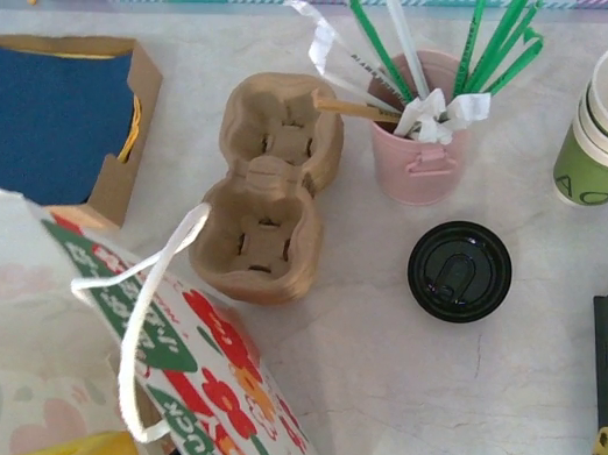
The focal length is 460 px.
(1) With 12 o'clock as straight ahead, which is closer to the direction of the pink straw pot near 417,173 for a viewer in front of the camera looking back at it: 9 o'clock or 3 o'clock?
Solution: 9 o'clock
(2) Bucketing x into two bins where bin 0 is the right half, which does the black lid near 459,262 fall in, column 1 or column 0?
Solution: column 0
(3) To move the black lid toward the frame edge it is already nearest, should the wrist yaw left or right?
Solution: left
